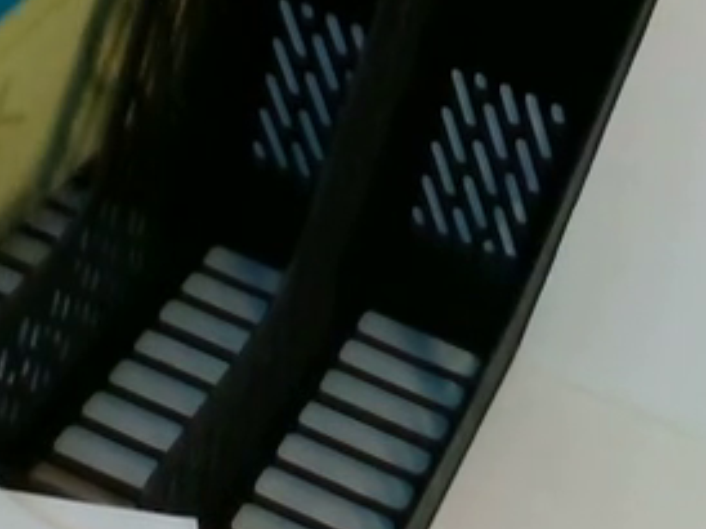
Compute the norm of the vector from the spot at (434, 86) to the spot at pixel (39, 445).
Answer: 21.9 centimeters
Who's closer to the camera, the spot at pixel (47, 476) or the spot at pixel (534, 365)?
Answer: the spot at pixel (47, 476)
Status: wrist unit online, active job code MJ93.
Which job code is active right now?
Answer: The active job code is MJ93.
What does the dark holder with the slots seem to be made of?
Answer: Black plastic
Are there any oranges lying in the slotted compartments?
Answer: No, none visible.
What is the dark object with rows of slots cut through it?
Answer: It looks like a black plastic basket or organizer with divided compartments.
